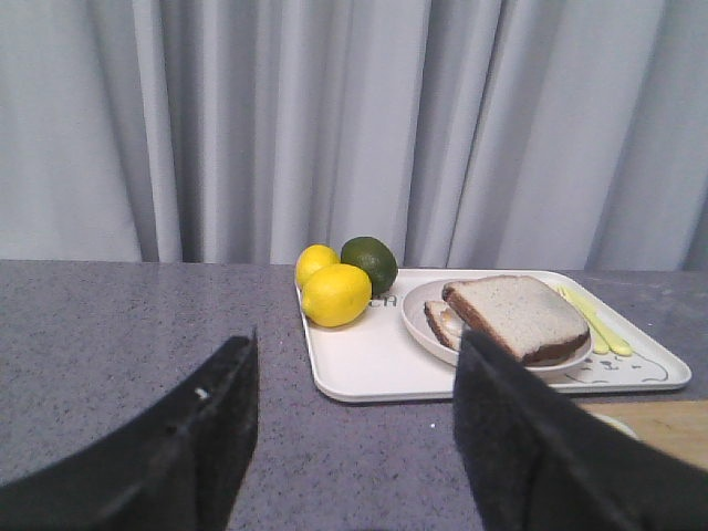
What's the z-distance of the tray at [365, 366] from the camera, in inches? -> Roughly 20.3 in from the viewpoint.
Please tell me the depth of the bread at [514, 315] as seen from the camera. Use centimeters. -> 53.9 cm, roughly.
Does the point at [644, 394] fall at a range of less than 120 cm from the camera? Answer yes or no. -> yes
